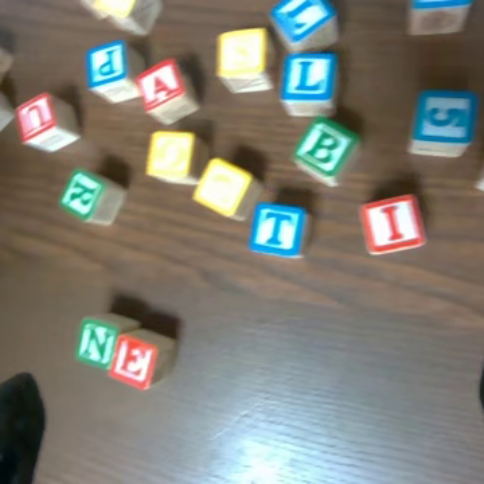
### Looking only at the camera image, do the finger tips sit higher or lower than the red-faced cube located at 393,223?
Lower.

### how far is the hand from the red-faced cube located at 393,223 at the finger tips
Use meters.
0.182 metres.

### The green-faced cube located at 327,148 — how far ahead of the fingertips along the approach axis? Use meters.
0.192 metres.

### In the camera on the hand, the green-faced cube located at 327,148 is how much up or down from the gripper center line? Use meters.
0.012 metres up.

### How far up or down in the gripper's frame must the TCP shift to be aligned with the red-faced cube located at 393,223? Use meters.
0.024 metres down.

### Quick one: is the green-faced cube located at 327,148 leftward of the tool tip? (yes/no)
No.

